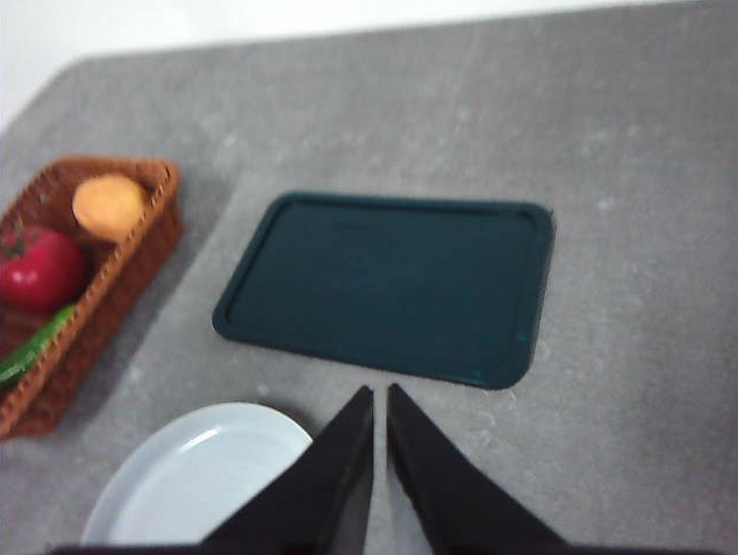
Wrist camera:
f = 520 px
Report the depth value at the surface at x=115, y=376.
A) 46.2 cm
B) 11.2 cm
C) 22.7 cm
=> A
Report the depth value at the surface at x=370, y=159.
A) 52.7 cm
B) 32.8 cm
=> A
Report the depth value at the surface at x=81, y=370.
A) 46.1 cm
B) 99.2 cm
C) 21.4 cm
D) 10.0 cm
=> A
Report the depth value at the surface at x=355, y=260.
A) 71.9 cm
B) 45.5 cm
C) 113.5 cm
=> B
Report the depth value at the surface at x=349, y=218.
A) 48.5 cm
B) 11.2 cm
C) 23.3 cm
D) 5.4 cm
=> A
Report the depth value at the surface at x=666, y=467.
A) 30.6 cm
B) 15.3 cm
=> A
